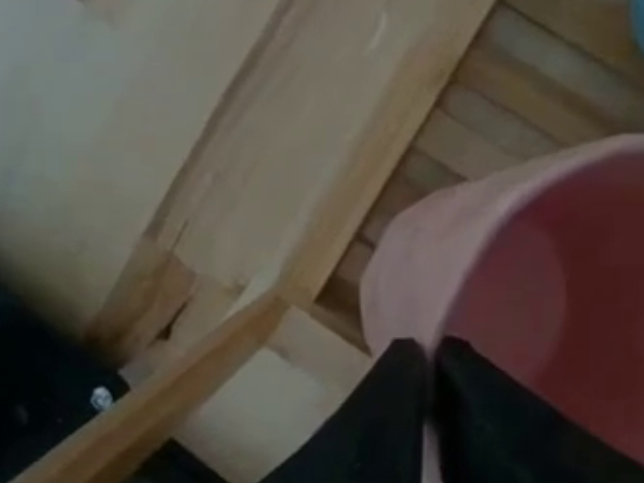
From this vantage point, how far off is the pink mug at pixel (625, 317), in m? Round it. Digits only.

0.16

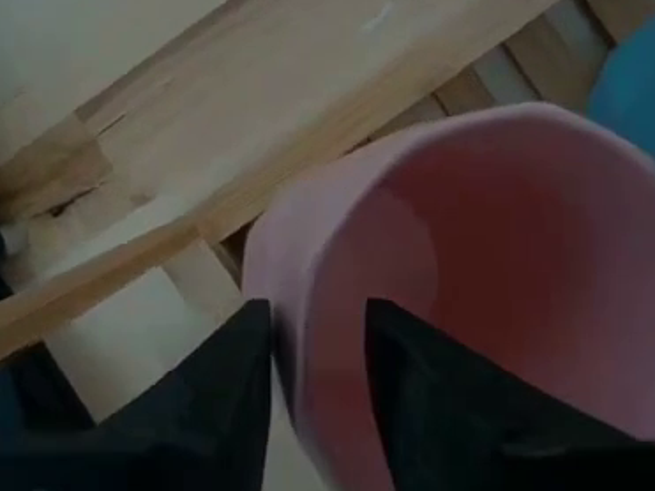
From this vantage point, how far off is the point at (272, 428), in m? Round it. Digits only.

0.23

